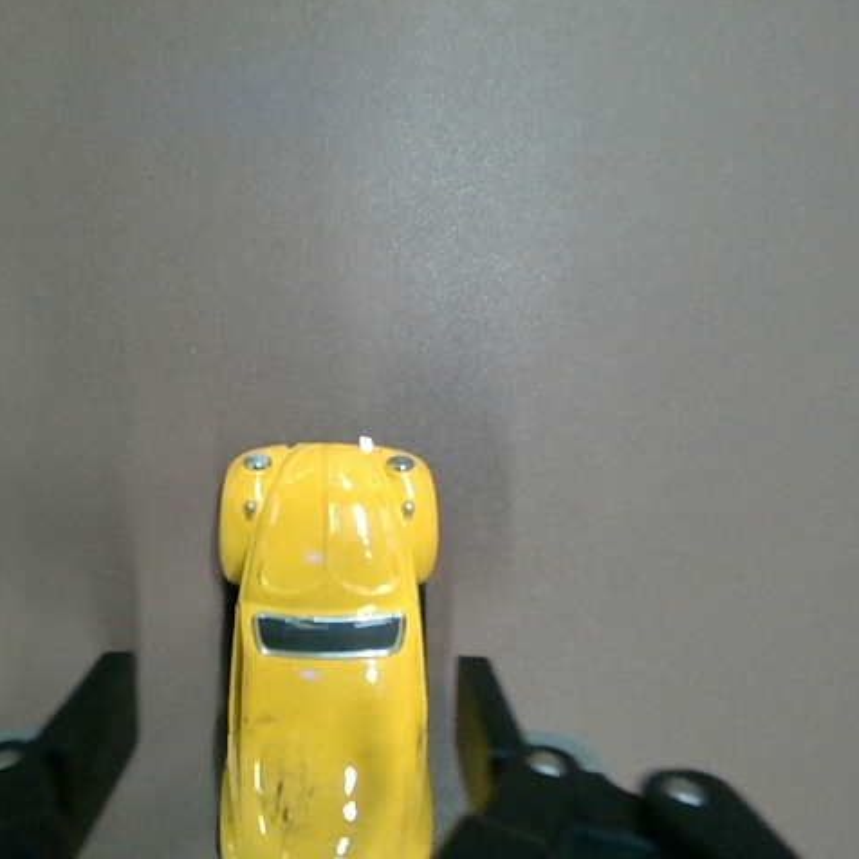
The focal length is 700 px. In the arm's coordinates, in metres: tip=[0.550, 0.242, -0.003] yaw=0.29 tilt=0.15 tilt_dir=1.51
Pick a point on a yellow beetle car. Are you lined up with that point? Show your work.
Yellow beetle car: at (327, 688)
Going straight down, the gripper lands at: (301, 682)
Error right in the image ≈ 0.004 m
Error up in the image ≈ 0.011 m
Image right, in the arm's axes = (cos(yaw), sin(yaw)) = (cos(0.29), sin(0.29)) = (0.958, 0.286)
Image up, in the arm's axes = (-sin(yaw), cos(yaw)) = (-0.286, 0.958)
Move = error right * image right + error up * image up = 0.004 * (0.958, 0.286) + 0.011 * (-0.286, 0.958) = (0.001, 0.012) m
Goal = tip + move = (0.550, 0.242) + (0.001, 0.012) = (0.551, 0.254) m
Distance to move = sqrt(0.001^2 + 0.012^2) = 0.012 m
Lined up (within 0.02 m)? 0.012 < 0.02, so yes
